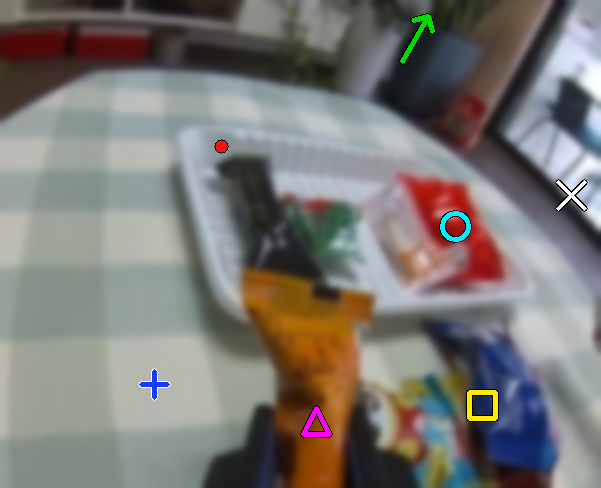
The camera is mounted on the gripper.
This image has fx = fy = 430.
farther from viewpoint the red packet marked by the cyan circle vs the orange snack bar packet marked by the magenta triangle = The red packet.
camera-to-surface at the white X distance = 237.6 cm.
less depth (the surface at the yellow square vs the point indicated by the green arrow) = The surface at the yellow square.
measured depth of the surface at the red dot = 35.3 cm.
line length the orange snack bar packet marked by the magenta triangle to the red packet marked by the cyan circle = 29.3 cm.
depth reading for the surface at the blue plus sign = 19.7 cm.
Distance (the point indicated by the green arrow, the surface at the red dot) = 224.1 cm.
